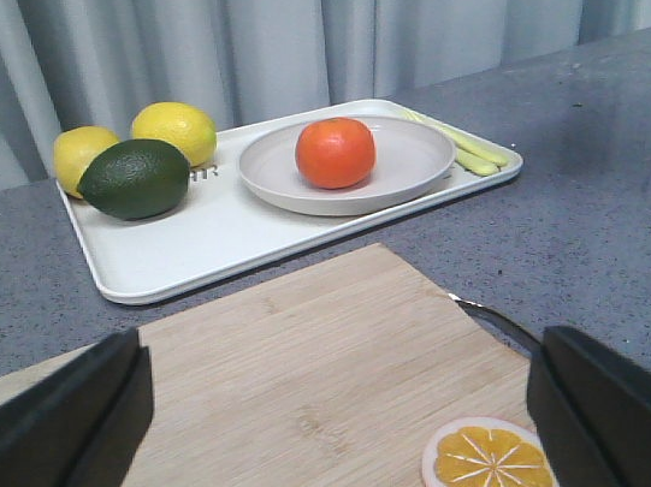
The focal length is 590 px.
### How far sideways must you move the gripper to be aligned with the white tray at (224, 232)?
8.6 centimetres to the left

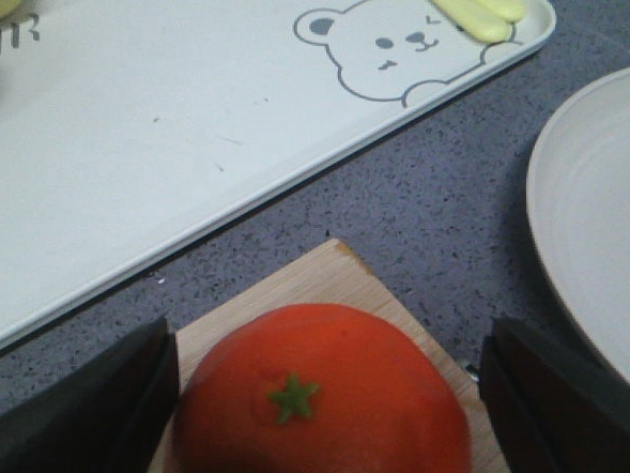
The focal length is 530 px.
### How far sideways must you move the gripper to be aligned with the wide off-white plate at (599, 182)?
11.8 centimetres to the right

